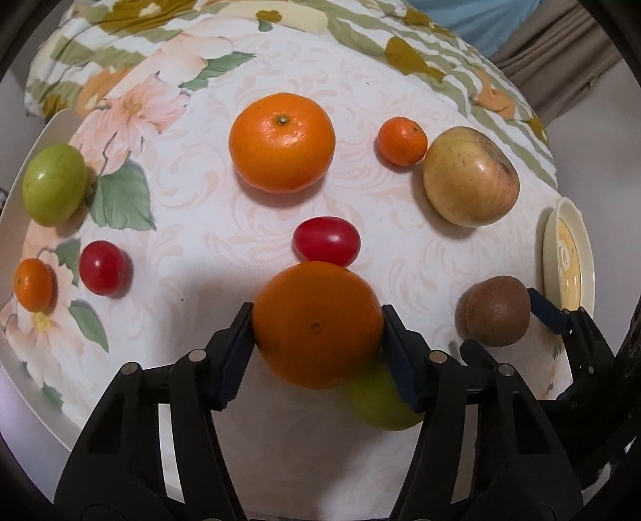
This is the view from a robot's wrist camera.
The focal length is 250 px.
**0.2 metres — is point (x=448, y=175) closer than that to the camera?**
Yes

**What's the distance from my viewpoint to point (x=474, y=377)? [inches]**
About 2.5 inches

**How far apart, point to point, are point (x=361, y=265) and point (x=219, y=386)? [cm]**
About 10.6 centimetres

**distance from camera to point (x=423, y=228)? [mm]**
About 163 millimetres

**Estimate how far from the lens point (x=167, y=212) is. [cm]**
About 12.8 centimetres

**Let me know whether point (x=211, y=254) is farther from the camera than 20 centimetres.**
No

